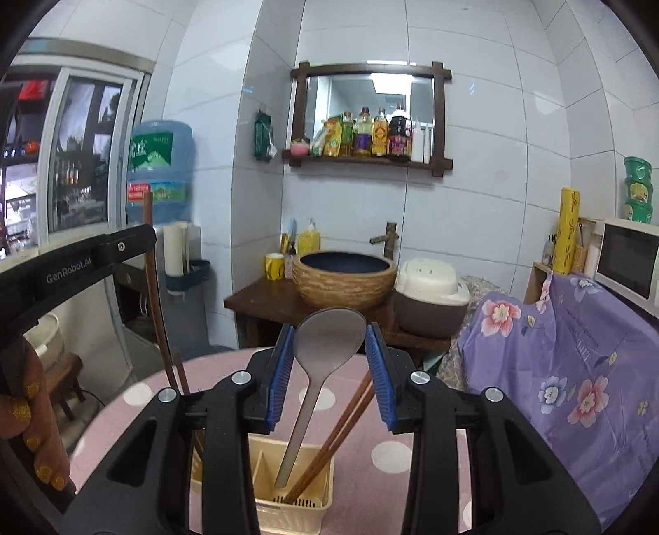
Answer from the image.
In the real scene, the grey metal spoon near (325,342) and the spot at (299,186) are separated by 115 cm, point to point.
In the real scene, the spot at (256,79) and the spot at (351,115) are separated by 45 cm, point to point.
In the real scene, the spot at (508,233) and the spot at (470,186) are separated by 28 cm, point to point.
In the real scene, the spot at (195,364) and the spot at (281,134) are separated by 104 cm, point to point.
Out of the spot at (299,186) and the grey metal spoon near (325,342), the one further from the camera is the spot at (299,186).
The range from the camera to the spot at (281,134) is 108 cm.
